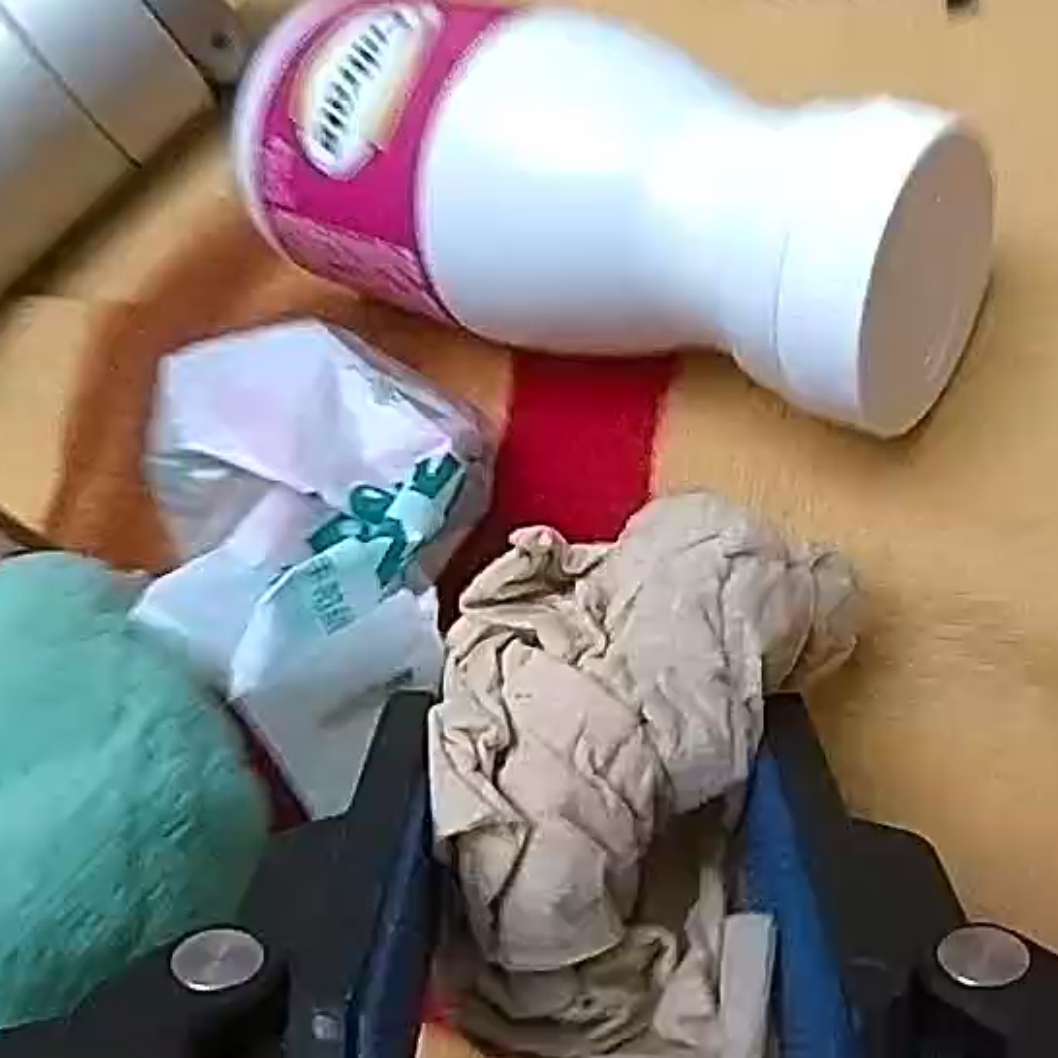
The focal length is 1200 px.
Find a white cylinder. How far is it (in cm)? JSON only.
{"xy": [533, 179], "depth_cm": 14.6}
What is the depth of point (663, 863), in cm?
10.9
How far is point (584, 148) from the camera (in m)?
0.14
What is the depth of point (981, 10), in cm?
18.7
